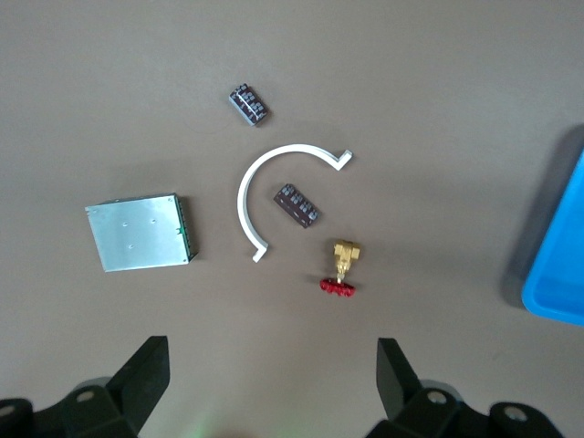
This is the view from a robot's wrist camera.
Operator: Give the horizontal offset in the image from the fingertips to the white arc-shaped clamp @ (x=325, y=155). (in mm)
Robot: Right: 49 mm
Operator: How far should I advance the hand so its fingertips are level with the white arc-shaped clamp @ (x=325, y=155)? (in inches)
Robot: Roughly 12.0 in
